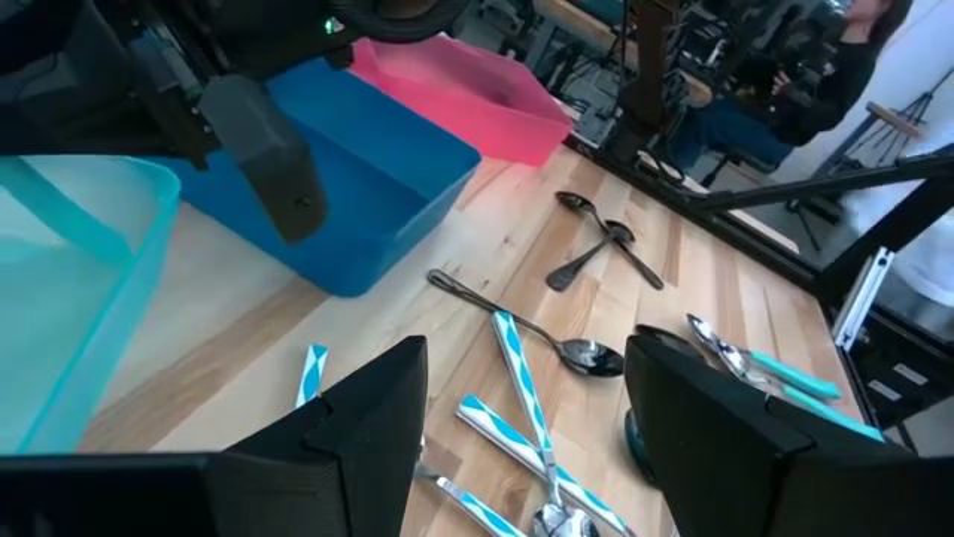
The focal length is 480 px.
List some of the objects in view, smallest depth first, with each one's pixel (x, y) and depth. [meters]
turquoise plastic bin: [84, 240], 0.274 m
teal handled utensil: [316, 355], 0.281 m
teal handled utensil: [471, 409], 0.299 m
metal spoon: [586, 357], 0.378 m
black spoon: [559, 279], 0.458 m
teal handled utensil: [819, 388], 0.493 m
black spoon: [571, 200], 0.584 m
pink plastic bin: [491, 102], 0.730 m

